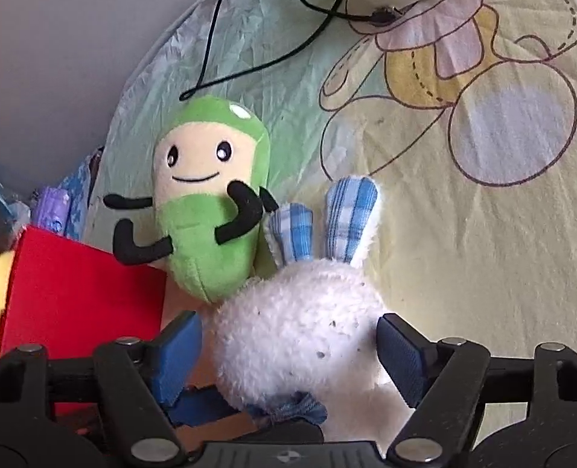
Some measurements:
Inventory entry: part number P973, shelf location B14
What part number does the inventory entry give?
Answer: P973
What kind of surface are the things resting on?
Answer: They are resting on a pale fabric sheet with a printed pattern.
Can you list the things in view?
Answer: There is a green plush toy, a white fluffy plush with long ears, a red box-like object, a dark cable, a printed sheet and the black gripper.
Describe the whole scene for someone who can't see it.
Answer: A smiling green plush with black limbs lies on a printed sheet beside a fluffy white plush with blue checked ears. A red box-like object is at the left, and a dark cable runs across the top. Black gripper parts reach in from the bottom of the view.
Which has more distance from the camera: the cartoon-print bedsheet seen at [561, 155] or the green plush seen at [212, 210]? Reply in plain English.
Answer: The green plush is the farther one.
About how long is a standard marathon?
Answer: About 42.2 kilometres
